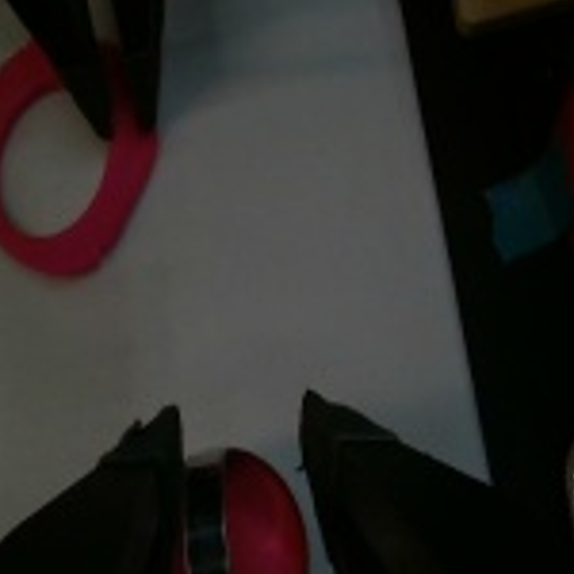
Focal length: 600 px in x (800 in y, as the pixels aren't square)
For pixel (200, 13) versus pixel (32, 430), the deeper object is pixel (200, 13).
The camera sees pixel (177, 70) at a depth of 24.9 cm.
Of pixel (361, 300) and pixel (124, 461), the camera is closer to pixel (124, 461).
